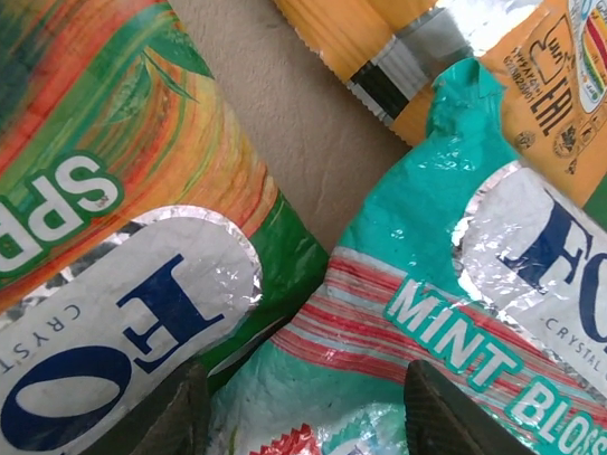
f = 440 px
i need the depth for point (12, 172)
6.9 centimetres

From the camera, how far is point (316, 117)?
11.5 centimetres

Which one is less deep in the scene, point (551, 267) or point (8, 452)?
point (8, 452)

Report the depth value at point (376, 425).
9.5 centimetres

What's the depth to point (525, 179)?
9.1 centimetres

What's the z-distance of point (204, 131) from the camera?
8.6 centimetres

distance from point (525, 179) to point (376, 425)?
6.2 centimetres

